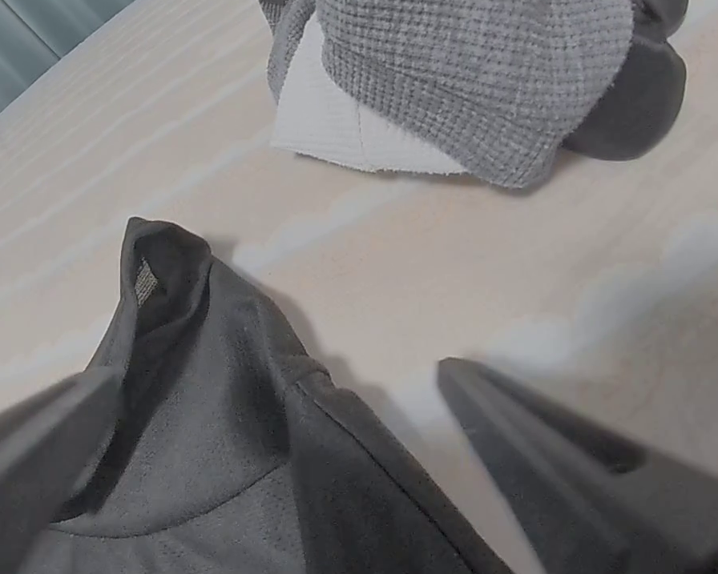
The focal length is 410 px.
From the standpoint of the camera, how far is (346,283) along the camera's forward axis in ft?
0.492

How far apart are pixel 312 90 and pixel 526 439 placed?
0.451 feet

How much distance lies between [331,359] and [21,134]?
733mm

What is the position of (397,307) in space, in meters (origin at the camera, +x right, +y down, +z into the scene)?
(0.013, 0.007, 0.138)

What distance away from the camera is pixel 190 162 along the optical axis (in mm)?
230

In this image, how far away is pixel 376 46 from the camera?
4.08 inches

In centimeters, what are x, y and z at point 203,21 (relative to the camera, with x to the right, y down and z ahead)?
(-16.2, -28.4, 36.5)

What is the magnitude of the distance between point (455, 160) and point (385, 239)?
40 mm

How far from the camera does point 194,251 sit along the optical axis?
0.154 m

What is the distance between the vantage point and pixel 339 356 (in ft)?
0.456

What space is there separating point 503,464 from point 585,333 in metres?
0.045

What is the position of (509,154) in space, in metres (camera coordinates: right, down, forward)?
(0.043, -0.035, 0.113)

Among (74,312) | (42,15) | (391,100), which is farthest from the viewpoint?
(42,15)

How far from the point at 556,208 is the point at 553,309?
33mm

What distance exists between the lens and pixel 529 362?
11.6 centimetres

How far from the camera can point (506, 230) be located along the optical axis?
0.135 m

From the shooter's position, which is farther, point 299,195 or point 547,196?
point 299,195

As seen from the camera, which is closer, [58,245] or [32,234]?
[58,245]

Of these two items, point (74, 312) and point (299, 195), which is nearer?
point (299, 195)

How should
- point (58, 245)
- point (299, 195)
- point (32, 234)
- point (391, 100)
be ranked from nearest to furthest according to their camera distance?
point (391, 100)
point (299, 195)
point (58, 245)
point (32, 234)

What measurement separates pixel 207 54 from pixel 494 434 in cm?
35.7

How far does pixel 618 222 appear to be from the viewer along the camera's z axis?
120mm

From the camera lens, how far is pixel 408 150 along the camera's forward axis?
13.4 centimetres
